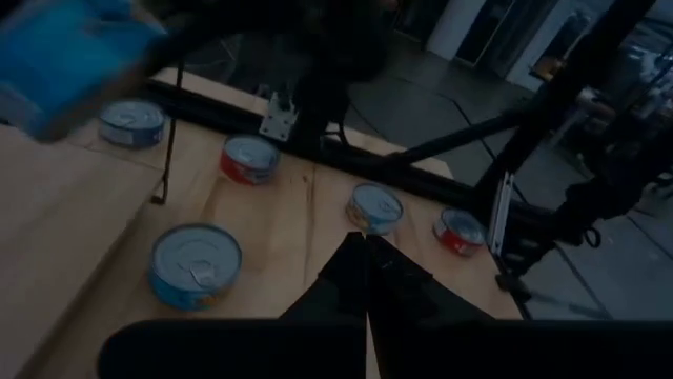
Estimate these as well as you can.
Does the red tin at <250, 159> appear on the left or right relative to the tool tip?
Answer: left
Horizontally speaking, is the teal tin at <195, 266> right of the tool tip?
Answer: No.
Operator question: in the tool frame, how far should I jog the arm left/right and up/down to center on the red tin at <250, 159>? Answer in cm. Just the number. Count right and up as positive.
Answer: (-13.9, -6.8)
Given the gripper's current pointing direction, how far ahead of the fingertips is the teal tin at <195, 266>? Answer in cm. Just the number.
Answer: 18.5
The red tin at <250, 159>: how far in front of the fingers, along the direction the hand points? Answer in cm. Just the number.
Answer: 38.4
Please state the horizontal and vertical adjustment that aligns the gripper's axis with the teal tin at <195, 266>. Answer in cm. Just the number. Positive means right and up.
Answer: (-14.9, -12.3)
